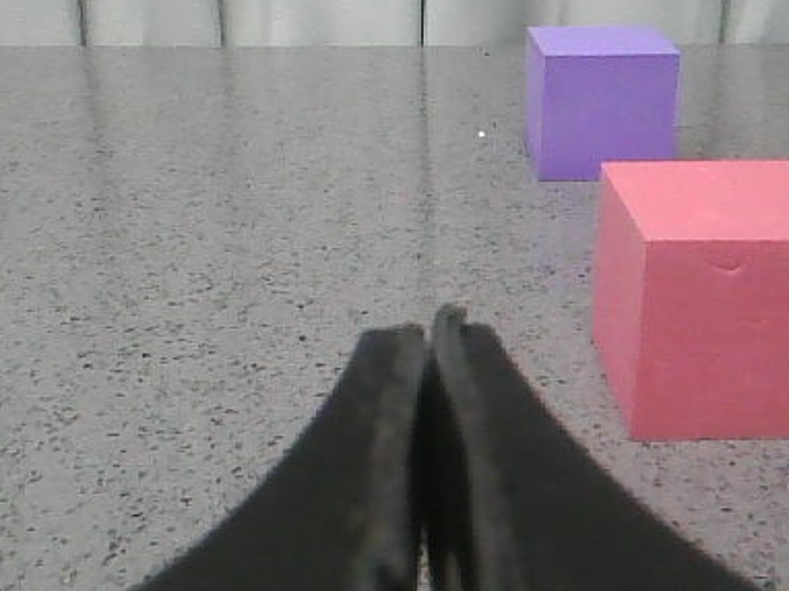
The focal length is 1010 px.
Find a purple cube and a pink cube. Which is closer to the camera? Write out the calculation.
Purple cube: at (600, 102), depth ≈ 45.6 cm
Pink cube: at (734, 267), depth ≈ 26.3 cm
Depths: 26.3 < 45.6
Answer: pink cube
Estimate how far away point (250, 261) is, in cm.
39.0
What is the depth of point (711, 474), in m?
0.266
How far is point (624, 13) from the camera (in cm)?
71.5
